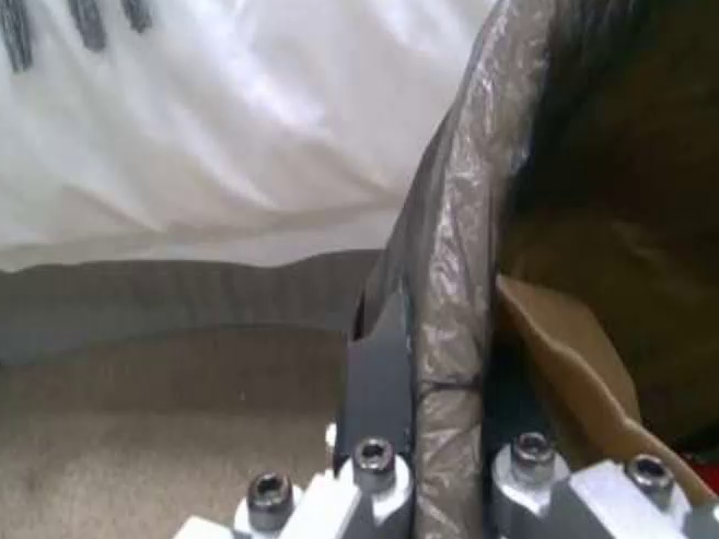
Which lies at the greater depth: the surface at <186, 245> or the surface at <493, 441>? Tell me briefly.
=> The surface at <186, 245>.
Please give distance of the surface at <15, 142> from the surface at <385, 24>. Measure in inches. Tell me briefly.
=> Close to 12.0 inches.
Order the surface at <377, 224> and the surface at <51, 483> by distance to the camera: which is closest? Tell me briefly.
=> The nearer one is the surface at <377, 224>.
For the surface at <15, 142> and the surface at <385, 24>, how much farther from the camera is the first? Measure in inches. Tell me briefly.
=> The surface at <15, 142> is 2.8 inches farther back.
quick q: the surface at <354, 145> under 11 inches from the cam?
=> no
